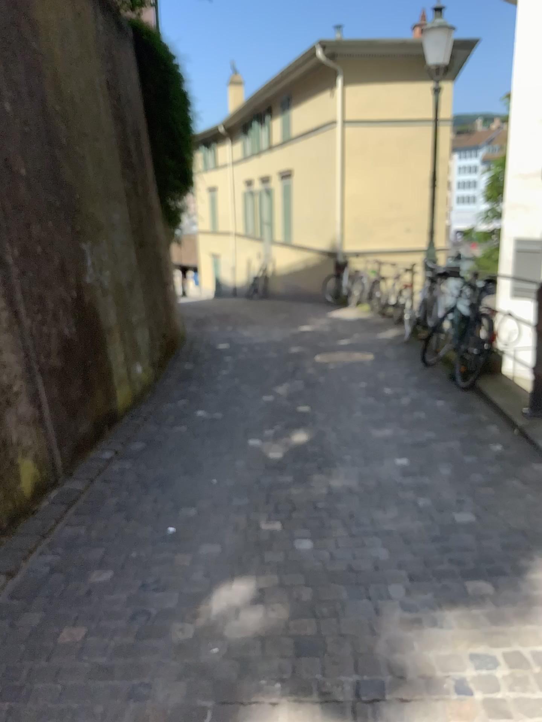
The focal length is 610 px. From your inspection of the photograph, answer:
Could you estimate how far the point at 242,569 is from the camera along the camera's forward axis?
258cm

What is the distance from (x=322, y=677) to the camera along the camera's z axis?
193 cm

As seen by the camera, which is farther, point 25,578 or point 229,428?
point 229,428

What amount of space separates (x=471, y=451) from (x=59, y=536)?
8.03 ft

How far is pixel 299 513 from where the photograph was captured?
3098 millimetres

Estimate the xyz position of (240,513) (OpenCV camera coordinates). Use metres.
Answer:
(-0.17, 0.79, 3.13)

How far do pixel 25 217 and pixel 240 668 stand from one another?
2636mm

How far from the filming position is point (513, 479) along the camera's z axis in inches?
132

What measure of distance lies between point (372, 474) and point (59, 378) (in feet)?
6.37

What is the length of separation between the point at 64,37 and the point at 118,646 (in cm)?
448

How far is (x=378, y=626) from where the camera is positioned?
2156 millimetres

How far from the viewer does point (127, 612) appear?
2.33 meters

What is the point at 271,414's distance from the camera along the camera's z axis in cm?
494

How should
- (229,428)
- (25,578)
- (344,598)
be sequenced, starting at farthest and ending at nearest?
(229,428) → (25,578) → (344,598)

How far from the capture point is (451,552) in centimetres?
261

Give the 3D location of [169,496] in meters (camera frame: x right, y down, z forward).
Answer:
(-0.57, 0.77, 3.40)

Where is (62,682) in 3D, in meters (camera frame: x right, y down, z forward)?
(-0.68, 1.05, 1.98)

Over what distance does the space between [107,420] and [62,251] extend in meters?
1.34

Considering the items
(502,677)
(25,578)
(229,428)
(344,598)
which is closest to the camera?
(502,677)

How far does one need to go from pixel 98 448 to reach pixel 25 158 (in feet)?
6.28

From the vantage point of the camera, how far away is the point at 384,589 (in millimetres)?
2375

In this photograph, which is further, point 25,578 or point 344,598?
point 25,578
